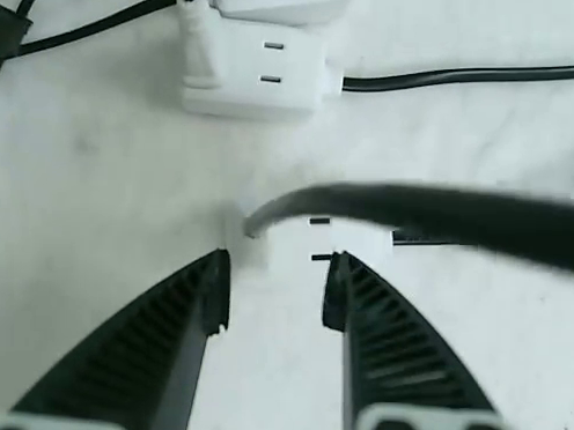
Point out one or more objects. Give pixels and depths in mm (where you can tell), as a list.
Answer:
- small white block (291, 245): 190 mm
- black cable (440, 215)

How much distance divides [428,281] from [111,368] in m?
0.130

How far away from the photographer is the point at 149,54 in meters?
0.190

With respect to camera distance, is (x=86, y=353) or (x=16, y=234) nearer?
(x=86, y=353)

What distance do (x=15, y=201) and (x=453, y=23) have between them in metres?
0.172

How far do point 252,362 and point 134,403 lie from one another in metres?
0.106

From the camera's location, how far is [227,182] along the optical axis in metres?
0.189

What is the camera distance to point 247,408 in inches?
7.32

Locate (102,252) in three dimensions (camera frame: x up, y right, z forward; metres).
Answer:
(-0.013, -0.066, 0.184)

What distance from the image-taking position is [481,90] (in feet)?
0.647

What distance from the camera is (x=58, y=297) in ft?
0.598

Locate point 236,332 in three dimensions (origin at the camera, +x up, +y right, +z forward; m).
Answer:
(-0.041, -0.018, 0.186)

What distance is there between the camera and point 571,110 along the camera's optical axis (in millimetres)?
199

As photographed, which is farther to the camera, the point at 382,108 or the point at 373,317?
the point at 382,108

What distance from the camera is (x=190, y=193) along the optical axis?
0.188 m

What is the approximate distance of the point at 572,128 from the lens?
0.199 meters

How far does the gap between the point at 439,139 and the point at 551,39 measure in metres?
0.056
